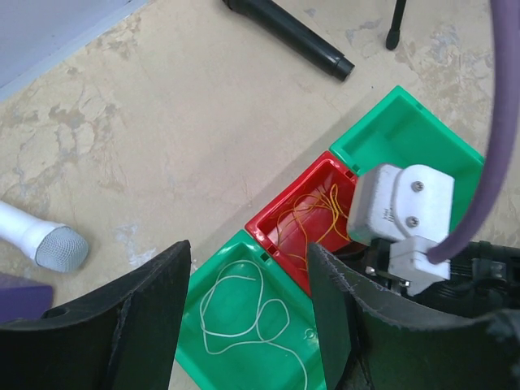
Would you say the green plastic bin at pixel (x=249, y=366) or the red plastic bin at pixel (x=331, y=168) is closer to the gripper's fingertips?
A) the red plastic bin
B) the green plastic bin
A
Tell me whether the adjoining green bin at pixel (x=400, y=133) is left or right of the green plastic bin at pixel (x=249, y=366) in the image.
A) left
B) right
B
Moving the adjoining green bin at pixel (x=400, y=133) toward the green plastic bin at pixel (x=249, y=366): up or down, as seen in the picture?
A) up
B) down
B
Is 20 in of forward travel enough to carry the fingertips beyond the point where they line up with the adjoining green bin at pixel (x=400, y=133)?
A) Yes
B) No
A
